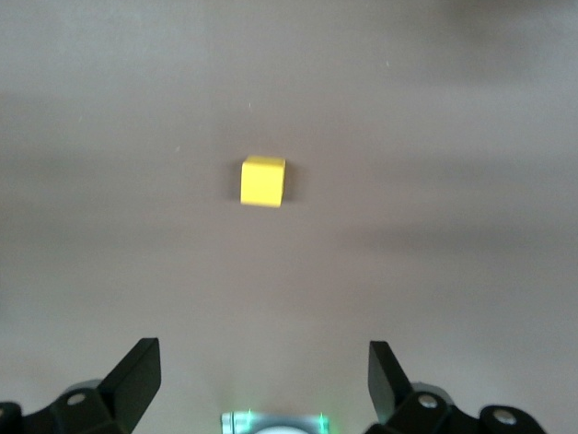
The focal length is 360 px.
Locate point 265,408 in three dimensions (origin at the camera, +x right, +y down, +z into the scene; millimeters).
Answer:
(-42, 339, 624)

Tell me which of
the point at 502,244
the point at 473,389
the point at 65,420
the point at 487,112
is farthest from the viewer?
the point at 473,389

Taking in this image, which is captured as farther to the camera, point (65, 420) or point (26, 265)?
point (26, 265)

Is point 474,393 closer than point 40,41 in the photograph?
No

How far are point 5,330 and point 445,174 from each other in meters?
0.731

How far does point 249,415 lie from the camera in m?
0.632

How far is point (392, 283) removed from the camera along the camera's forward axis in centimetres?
52.6

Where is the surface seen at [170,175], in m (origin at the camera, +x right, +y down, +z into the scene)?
(-0.161, -0.056, 0.485)

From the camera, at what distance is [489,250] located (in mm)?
500

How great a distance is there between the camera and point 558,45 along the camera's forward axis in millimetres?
409

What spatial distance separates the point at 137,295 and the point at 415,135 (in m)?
0.468

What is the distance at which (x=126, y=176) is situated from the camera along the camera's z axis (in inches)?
19.20

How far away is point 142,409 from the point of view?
5.13 inches

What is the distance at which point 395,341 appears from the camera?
0.562 m

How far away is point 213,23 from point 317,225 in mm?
283

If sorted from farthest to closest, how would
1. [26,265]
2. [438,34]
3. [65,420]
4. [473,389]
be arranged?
[473,389], [26,265], [438,34], [65,420]

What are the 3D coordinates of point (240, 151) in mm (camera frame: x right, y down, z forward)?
(-63, -86, 469)

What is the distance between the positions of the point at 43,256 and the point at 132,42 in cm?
34.4

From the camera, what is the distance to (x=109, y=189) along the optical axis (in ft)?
1.625

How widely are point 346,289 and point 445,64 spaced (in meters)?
0.328

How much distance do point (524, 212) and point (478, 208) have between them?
63 millimetres

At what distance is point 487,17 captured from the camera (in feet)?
1.322

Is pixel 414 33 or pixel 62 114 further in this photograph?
pixel 62 114
